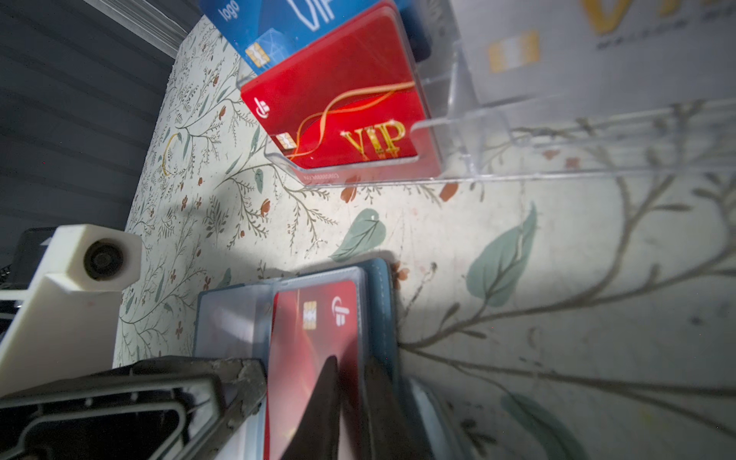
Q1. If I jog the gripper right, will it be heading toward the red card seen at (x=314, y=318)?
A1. no

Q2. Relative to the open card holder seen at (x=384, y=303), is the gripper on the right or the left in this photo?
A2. left

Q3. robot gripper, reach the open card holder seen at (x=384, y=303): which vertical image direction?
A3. up

